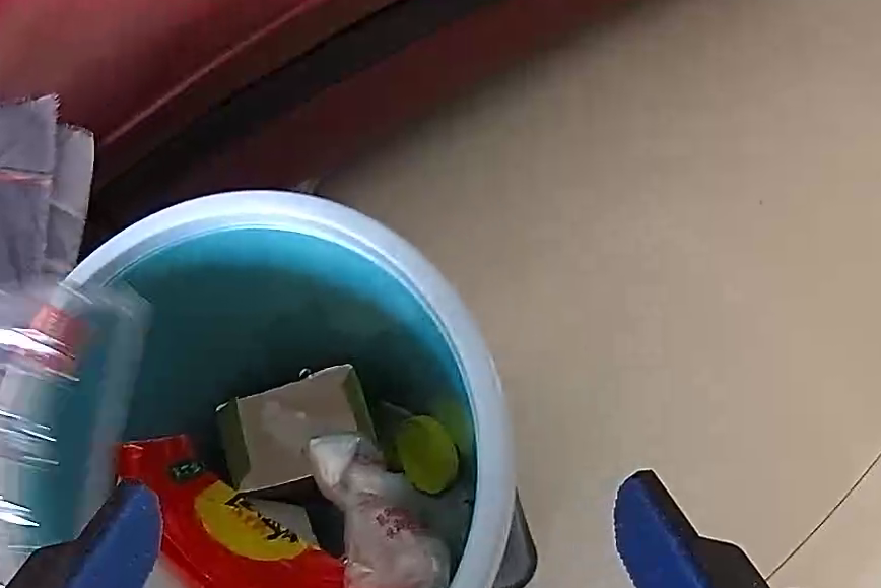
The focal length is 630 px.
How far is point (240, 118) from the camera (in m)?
0.52
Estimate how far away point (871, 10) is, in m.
0.78
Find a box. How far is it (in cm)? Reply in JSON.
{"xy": [265, 430], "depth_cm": 37.2}
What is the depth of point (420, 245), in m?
0.73
